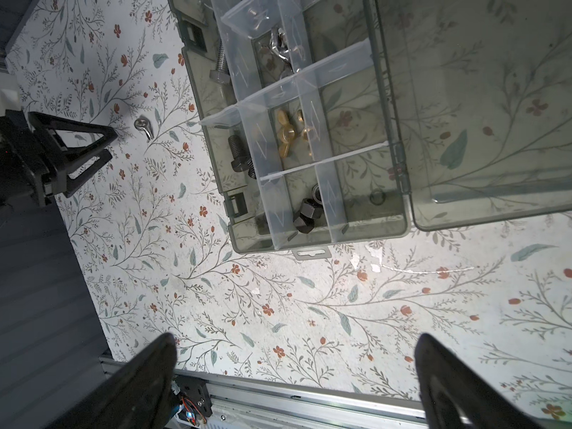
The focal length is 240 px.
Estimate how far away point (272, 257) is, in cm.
33.1
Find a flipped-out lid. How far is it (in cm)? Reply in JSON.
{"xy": [521, 82], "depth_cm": 19.0}
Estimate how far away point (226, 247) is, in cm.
36.4
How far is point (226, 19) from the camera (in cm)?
22.8
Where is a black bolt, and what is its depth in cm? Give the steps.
Location: (240, 164)
Edges: (237, 135), (242, 171)
Span in the image = √((242 - 237)² + (171 - 135)²) = 36 px
Physical span ≈ 4.5 cm
Depth = focal length · physical span / span in the image = 240 · 4.5 / 36 = 30.0 cm
